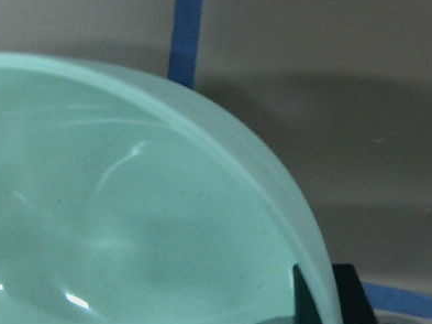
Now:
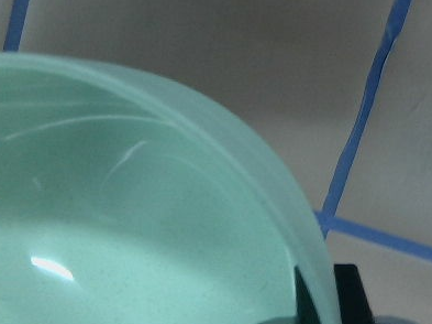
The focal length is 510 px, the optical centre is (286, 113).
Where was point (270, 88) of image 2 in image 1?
out of view
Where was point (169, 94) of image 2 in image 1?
moved
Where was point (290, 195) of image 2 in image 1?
moved
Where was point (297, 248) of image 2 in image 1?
moved
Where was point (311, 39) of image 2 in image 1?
out of view
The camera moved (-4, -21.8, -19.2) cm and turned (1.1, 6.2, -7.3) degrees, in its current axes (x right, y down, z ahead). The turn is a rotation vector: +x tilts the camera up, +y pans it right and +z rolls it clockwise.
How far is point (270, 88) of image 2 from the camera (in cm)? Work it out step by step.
Match in image 1: out of view, so can't triangulate
Depth by eye ≈ 33.6 cm
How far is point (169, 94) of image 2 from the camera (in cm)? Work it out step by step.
Match in image 1: it moved, so can't triangulate
Depth by eye ≈ 15.0 cm
